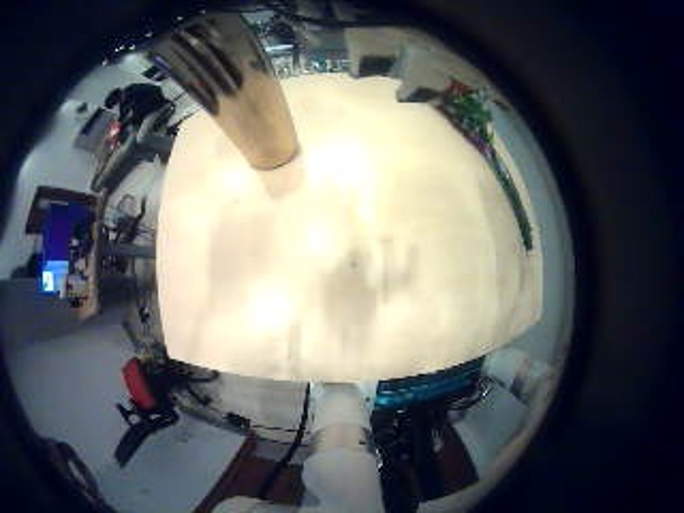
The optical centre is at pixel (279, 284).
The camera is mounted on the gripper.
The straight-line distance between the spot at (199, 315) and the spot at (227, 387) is 1294 millimeters.
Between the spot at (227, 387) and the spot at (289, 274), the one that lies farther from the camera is the spot at (227, 387).
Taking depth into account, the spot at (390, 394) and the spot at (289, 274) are 347 millimeters apart.
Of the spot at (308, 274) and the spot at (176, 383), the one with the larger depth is the spot at (176, 383).
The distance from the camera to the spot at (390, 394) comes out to 266 millimeters.
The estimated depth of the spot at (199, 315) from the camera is 310 millimeters.
